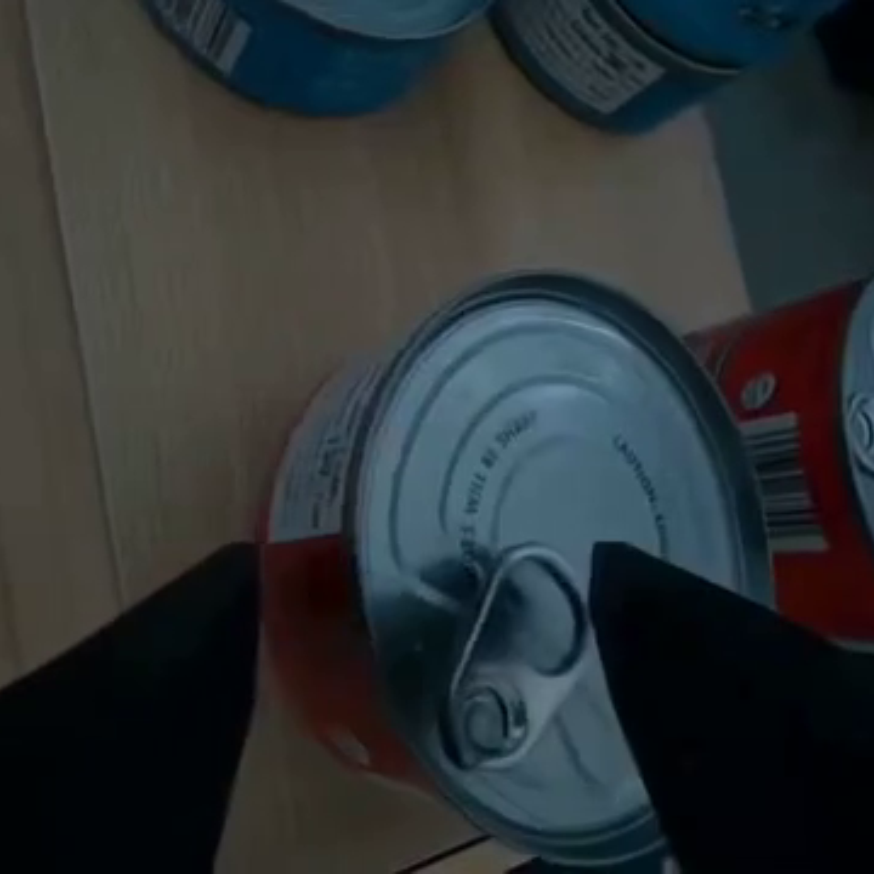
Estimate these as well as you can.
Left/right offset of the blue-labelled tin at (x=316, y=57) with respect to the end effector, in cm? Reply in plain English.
Taken left-right from the claw, the blue-labelled tin at (x=316, y=57) is located 1.8 cm to the left.
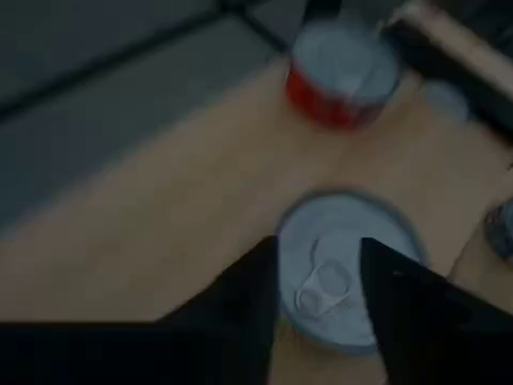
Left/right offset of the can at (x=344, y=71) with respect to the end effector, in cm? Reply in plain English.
Taken left-right from the claw, the can at (x=344, y=71) is located 2.6 cm to the right.
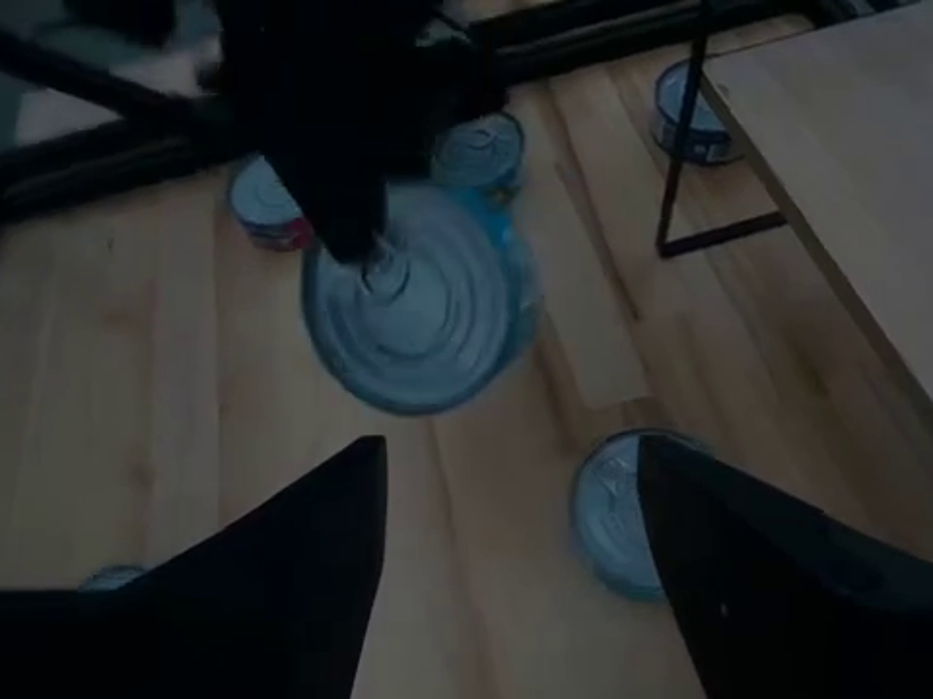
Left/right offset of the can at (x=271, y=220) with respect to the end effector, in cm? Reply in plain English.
Taken left-right from the claw, the can at (x=271, y=220) is located 14.4 cm to the left.
